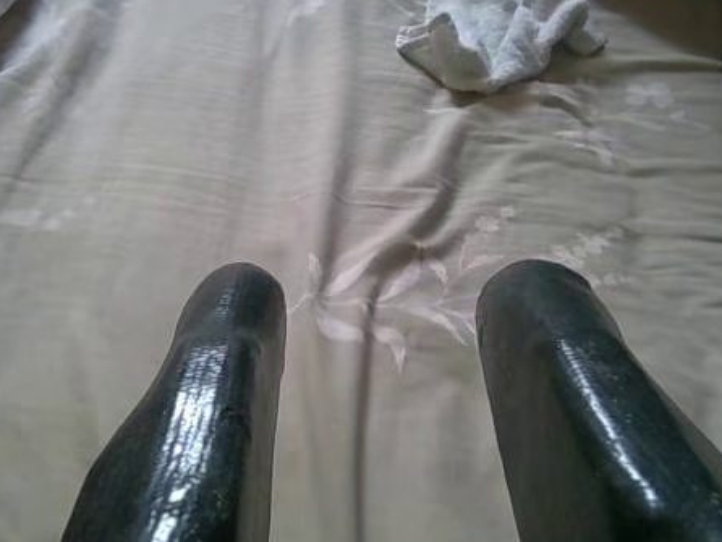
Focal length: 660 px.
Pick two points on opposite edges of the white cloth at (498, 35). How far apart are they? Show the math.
True size ≈ 19.9 cm
Endpoints: (397, 40), (597, 31)
Apparent size = sqrt((597 - 397)^2 + (40 - 31)^2) = 200 px
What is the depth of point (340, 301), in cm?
42.0
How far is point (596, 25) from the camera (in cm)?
64.7
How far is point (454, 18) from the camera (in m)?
0.613
